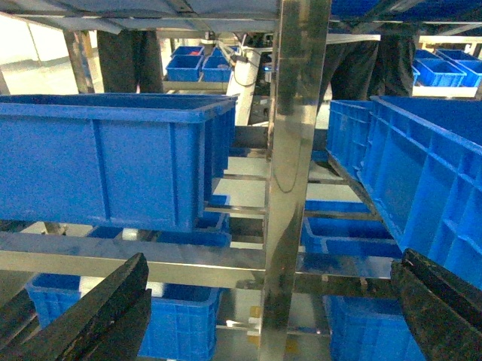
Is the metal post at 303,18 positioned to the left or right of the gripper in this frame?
right
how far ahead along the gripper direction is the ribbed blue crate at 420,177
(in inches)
9.6
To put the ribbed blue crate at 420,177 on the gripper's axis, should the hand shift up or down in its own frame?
down
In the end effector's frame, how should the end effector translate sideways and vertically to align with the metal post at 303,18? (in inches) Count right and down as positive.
(1.5, -2.5)
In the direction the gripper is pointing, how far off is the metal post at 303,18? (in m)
0.213
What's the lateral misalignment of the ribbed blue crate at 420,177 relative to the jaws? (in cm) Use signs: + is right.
19.8
